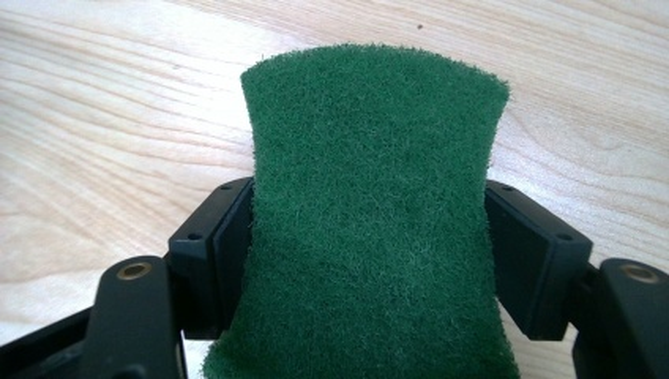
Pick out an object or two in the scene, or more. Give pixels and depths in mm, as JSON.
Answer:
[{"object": "green scouring sponge", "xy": [371, 142], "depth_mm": 75}]

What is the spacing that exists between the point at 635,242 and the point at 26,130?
0.725 feet

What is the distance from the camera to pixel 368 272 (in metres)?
0.070

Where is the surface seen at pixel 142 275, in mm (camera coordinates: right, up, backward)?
(-35, -16, -63)

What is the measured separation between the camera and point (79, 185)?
124 millimetres

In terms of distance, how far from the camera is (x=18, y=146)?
0.128m

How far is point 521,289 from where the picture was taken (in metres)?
0.071

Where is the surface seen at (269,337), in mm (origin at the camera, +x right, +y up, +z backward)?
(-13, -30, -70)

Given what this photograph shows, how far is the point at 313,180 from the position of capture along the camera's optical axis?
75 mm

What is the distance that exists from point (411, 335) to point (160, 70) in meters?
0.130

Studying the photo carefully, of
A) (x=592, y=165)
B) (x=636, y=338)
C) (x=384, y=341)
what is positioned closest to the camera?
(x=636, y=338)

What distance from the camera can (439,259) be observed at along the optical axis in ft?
0.235

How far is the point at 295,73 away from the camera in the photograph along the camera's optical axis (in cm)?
8.0

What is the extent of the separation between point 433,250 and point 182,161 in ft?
0.311

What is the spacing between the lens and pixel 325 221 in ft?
0.239

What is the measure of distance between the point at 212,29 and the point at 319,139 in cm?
9.2

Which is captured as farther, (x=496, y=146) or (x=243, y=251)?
(x=496, y=146)

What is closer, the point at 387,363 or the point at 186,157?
the point at 387,363
